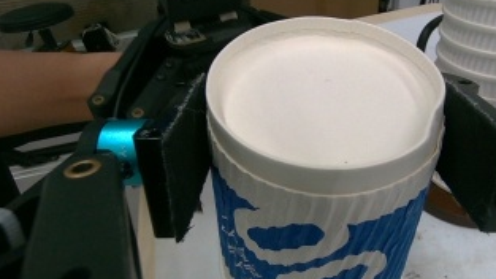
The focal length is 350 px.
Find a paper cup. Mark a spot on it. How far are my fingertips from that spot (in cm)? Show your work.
Where the fingertips would meet: pixel (318, 135), depth ≈ 11.2 cm
Paper cup: pixel (327, 89), depth ≈ 9.3 cm
Forward = object depth - fingertip depth = 9.3 - 11.2 = -1.9 cm
Right of the fingertips ≈ 0.1 cm
Down from the fingertips ≈ -1.3 cm
Straight-line distance = √(forward² + right² + down²) = √((-1.9)² + 0.1² + (-1.3)²) = 2.3 cm
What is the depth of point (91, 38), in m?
2.216
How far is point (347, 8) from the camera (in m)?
2.017
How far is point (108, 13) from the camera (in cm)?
239.8
